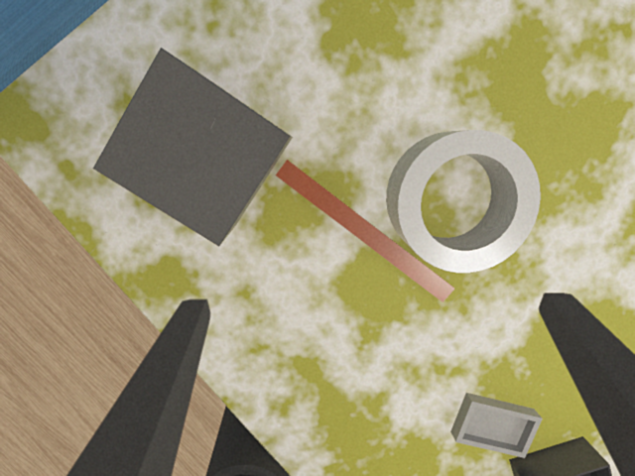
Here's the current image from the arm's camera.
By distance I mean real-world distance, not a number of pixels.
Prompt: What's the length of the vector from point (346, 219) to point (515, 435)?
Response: 28.1 centimetres.

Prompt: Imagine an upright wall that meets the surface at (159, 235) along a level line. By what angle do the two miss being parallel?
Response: 90°.

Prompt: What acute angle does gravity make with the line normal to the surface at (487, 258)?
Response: 0°.

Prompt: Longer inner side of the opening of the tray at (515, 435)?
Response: 6.3 centimetres.

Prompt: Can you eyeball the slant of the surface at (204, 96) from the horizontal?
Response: 0°.

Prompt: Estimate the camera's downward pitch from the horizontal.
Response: 77°.

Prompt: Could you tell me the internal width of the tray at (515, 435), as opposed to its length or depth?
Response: 3.6 centimetres.

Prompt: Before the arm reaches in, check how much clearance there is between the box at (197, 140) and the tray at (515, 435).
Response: 27.7 centimetres.

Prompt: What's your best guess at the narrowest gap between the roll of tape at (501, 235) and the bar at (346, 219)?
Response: 0.6 centimetres.

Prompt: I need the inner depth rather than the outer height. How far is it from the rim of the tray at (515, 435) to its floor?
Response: 1.0 centimetres.

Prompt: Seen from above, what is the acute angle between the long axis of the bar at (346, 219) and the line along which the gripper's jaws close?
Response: 39°.

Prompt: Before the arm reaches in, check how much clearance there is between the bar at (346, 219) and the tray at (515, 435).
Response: 10.1 centimetres.

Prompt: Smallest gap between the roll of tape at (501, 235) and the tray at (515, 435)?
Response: 14.2 centimetres.

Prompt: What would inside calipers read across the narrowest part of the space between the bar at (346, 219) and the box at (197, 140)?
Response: 0.5 centimetres.

